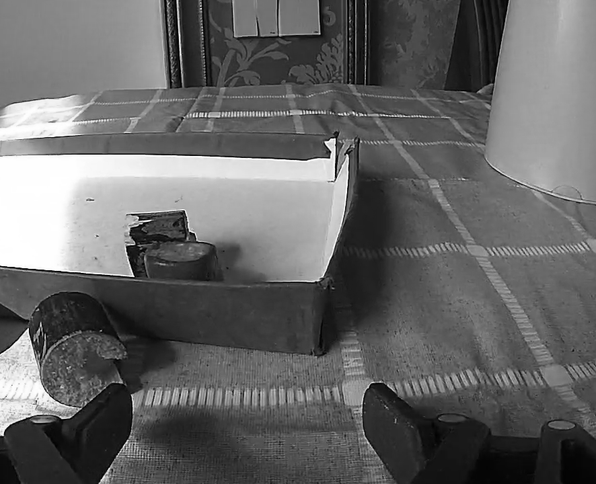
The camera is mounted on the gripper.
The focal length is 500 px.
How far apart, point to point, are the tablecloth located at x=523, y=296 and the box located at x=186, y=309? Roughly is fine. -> My estimate is 17 centimetres.
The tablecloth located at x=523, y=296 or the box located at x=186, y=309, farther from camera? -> The tablecloth is the more distant one.
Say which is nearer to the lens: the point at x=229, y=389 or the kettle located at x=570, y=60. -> The point at x=229, y=389, I think.
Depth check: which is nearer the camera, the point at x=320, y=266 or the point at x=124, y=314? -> The point at x=124, y=314, it seems.
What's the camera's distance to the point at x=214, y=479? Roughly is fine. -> Approximately 15 centimetres.
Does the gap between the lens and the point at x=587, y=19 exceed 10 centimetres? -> yep
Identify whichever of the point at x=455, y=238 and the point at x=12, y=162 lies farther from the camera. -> the point at x=12, y=162
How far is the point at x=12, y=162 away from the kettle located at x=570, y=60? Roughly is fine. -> Around 46 centimetres.
